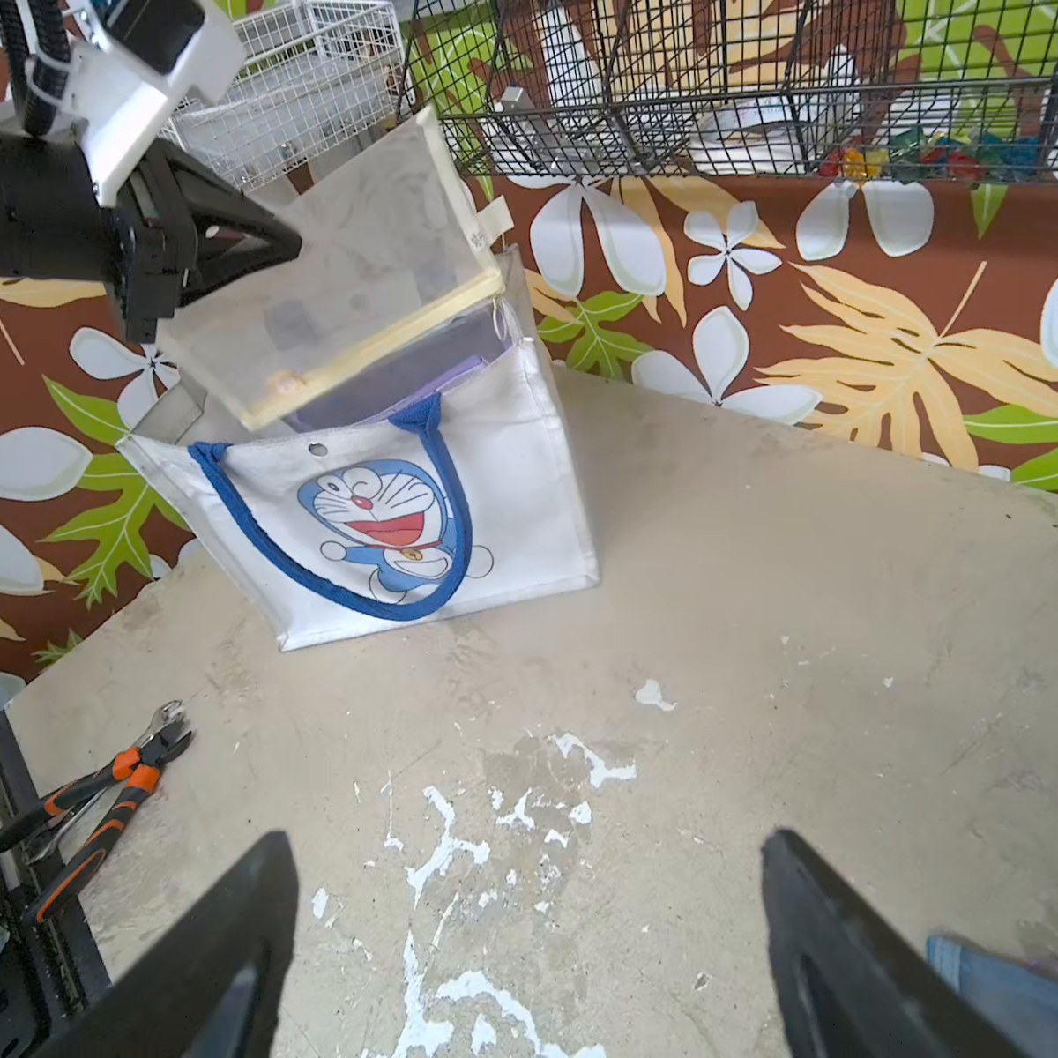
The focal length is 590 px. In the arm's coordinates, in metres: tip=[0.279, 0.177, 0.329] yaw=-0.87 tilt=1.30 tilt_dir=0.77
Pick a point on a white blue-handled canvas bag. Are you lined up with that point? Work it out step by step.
White blue-handled canvas bag: pixel (533, 494)
Spot straight below the gripper: below the image
Gap right in the image ~ -0.042 m
Gap up in the image ~ 0.331 m
Image right, in the arm's axes = (cos(yaw), sin(yaw)) = (cos(-0.87), sin(-0.87)) = (0.645, -0.764)
Image up, in the arm's axes = (-sin(yaw), cos(yaw)) = (0.764, 0.645)
Move = gap right * image right + gap up * image up = -0.042 * (0.645, -0.764) + 0.331 * (0.764, 0.645) = (0.226, 0.246) m
New position = tip + move = (0.279, 0.177) + (0.226, 0.246) = (0.505, 0.423) m
Distance to move = sqrt(0.226**2 + 0.246**2) = 0.334 m
Lined up (within 0.02 m)? 0.334 >= 0.02, so no
